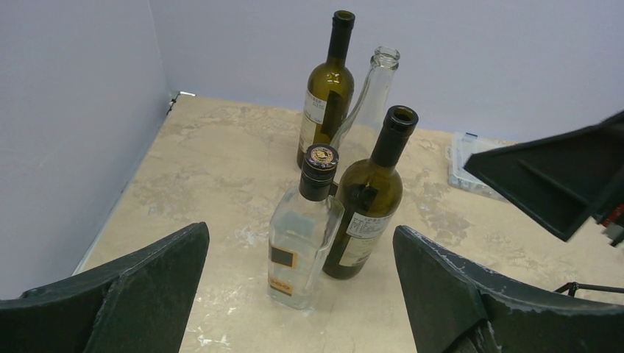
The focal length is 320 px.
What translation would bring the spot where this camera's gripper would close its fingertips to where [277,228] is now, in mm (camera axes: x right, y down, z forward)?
(-31, 26, 169)

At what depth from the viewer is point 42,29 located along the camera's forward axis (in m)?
0.379

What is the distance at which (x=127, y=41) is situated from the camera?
548 millimetres

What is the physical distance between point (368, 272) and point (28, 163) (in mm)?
480

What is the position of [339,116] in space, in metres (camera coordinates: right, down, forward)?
(0.038, -0.100, 0.515)

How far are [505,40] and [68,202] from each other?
807 millimetres

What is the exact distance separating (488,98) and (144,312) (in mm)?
787

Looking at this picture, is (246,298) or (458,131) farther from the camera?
(458,131)

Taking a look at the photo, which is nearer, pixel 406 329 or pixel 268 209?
pixel 406 329

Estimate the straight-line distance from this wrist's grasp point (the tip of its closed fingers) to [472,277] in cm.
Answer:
8.1

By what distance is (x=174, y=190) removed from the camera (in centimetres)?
55.2

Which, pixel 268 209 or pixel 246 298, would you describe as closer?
pixel 246 298

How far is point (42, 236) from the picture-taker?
41.4cm

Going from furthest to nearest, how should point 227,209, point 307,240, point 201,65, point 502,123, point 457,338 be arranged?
point 502,123 → point 201,65 → point 227,209 → point 307,240 → point 457,338

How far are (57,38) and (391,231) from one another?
561 mm

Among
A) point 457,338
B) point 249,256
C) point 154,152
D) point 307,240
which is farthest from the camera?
point 154,152

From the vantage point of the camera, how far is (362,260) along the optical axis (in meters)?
0.444

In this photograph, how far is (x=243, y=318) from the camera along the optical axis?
43.3cm

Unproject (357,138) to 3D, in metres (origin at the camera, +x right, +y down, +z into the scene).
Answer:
(0.056, -0.053, 0.425)

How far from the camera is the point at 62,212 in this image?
444mm

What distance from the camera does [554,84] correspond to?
26.65 inches

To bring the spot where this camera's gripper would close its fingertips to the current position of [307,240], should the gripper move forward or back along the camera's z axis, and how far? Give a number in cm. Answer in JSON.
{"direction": "forward", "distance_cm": 16.4}

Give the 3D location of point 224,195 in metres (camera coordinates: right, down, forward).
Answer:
(-0.162, 0.032, 0.560)

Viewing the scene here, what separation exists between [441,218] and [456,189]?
0.091m

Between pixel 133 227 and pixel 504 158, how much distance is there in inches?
20.12

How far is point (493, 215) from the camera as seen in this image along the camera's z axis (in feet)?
2.023

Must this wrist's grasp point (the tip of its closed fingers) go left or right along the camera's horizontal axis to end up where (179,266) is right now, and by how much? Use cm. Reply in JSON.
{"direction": "left", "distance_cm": 4.3}
